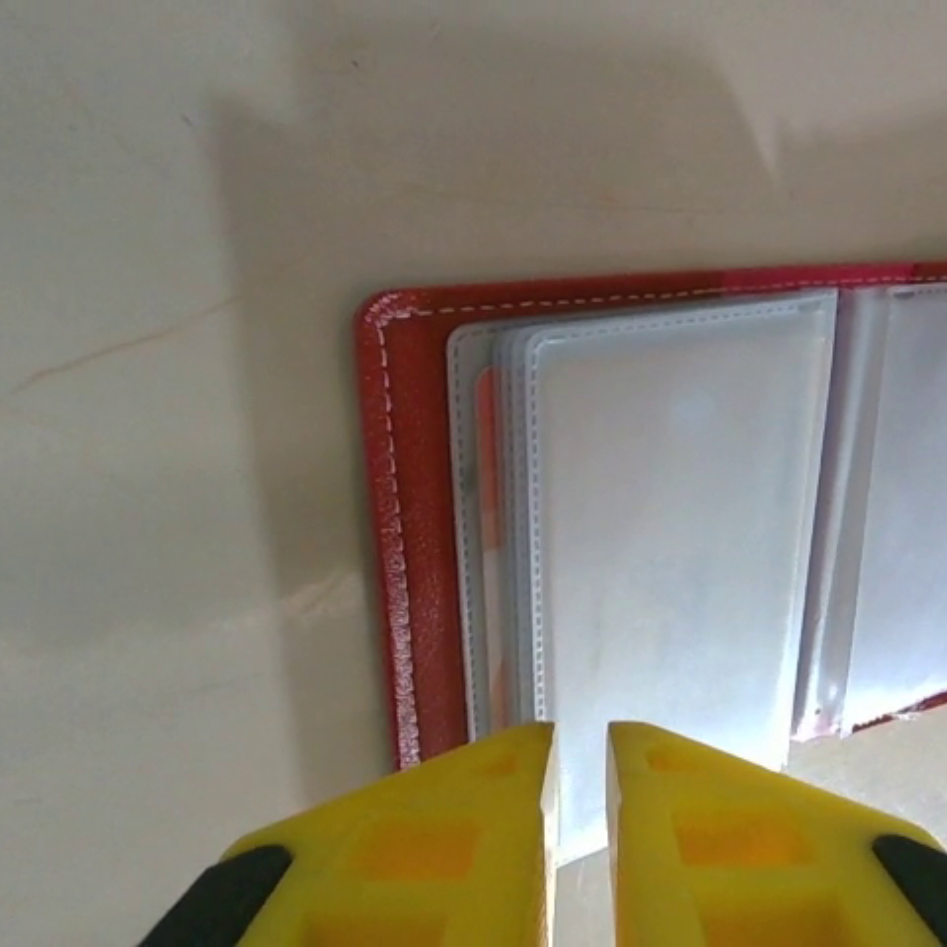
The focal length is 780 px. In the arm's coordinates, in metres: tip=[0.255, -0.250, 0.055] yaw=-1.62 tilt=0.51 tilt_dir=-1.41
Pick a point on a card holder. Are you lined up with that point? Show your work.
Card holder: pixel (395, 592)
Going straight down, the gripper lands at: (488, 647)
Offset right in the image ≈ -0.013 m
Offset up in the image ≈ 0.011 m
Image right, in the arm's axes = (cos(yaw), sin(yaw)) = (cos(-1.62), sin(-1.62)) = (-0.049, -0.999)
Image up, in the arm's axes = (-sin(yaw), cos(yaw)) = (0.999, -0.049)
Move = offset right · image right + offset up · image up = -0.013 · (-0.049, -0.999) + 0.011 · (0.999, -0.049) = (0.012, 0.012) m
Goal = tip + move = (0.255, -0.250) + (0.012, 0.012) = (0.267, -0.238) m
Distance to move = √(0.012² + 0.012²) = 0.017 m
Lined up (within 0.02 m)? 0.017 < 0.02, so yes
